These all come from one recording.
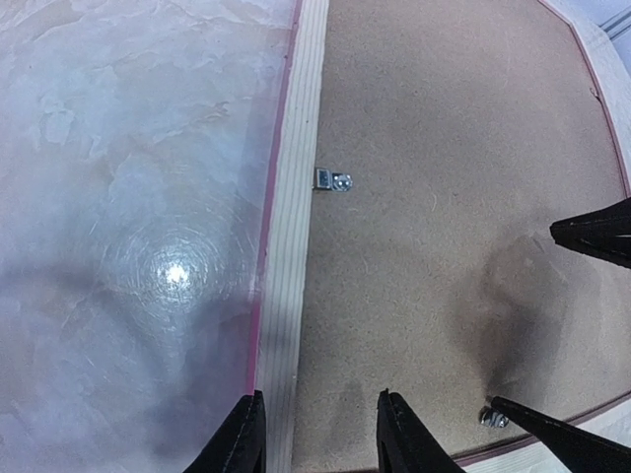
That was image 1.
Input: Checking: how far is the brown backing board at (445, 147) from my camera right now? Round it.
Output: 16 cm
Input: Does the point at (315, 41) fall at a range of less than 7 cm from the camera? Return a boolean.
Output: False
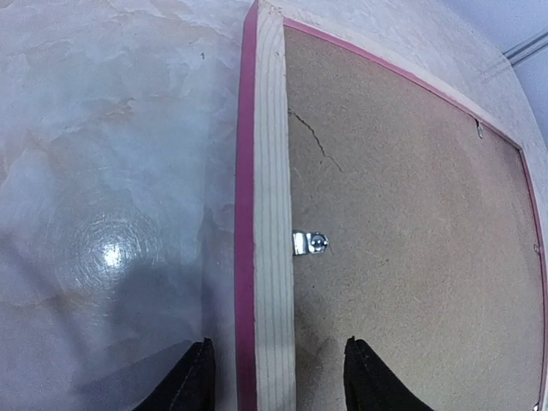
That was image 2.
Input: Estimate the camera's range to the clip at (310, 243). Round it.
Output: 12 cm
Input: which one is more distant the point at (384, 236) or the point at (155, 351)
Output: The point at (384, 236)
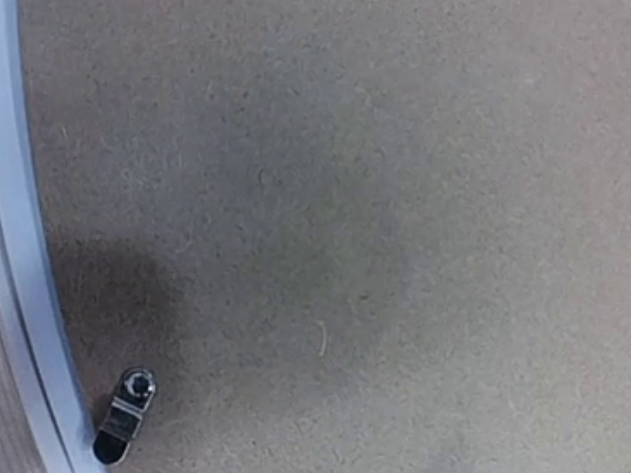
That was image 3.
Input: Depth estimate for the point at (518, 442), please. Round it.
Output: 18 cm
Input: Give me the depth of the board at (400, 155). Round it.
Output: 17 cm
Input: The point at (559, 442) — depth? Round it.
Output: 19 cm
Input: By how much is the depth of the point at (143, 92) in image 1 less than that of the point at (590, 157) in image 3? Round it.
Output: 6 cm
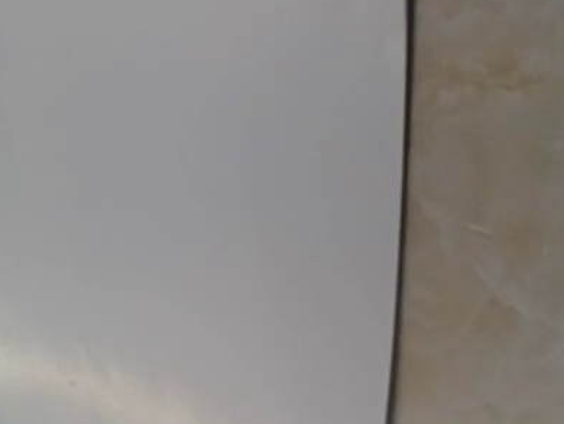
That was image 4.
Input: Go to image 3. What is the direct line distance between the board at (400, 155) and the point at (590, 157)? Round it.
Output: 7 cm
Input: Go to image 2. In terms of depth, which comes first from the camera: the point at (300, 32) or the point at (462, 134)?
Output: The point at (300, 32)
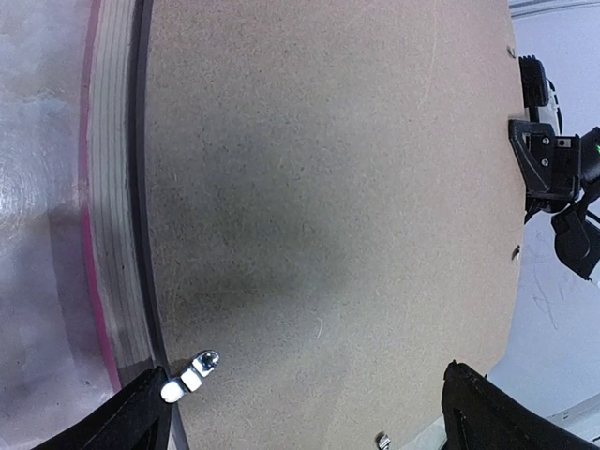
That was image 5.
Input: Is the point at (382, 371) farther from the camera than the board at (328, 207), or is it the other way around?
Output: The point at (382, 371)
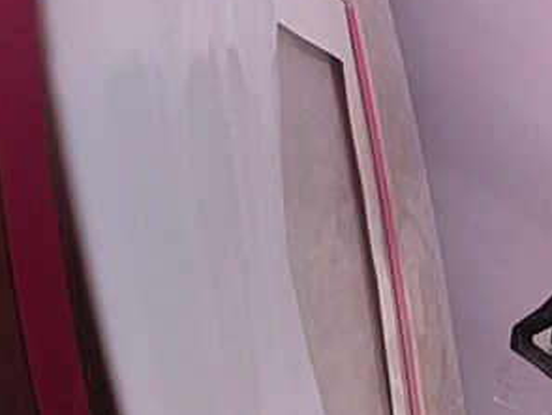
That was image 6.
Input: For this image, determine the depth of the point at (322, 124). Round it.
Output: 41 cm
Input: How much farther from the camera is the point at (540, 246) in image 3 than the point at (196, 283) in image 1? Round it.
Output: 6 cm
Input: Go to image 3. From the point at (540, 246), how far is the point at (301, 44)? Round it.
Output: 10 cm
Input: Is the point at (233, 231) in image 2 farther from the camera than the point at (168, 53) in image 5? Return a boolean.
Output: True
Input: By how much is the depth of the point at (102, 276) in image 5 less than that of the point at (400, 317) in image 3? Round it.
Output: 8 cm
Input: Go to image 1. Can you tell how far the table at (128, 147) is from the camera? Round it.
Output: 13 cm
